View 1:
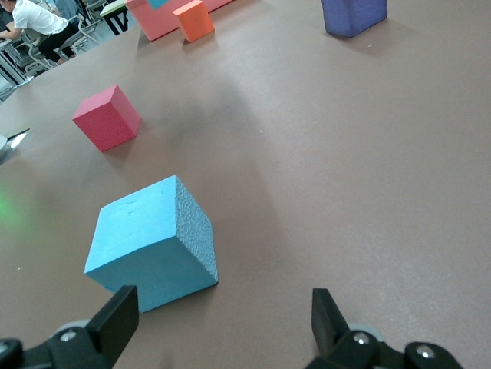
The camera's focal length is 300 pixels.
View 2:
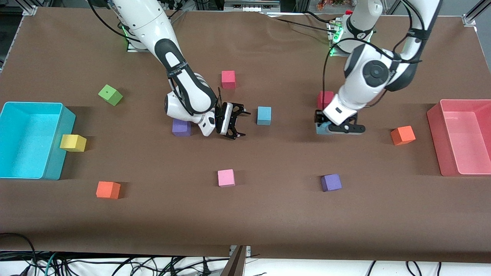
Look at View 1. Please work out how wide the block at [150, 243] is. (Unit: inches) 3.7 inches
